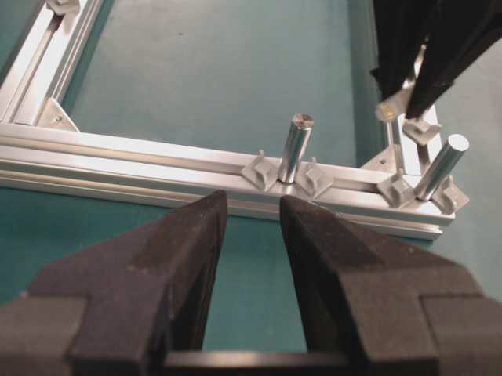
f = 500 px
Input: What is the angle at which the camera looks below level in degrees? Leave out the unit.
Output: 55
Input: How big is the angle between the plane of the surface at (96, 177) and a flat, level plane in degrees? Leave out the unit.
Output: 85
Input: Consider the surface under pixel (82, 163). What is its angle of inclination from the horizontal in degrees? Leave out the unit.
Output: 13
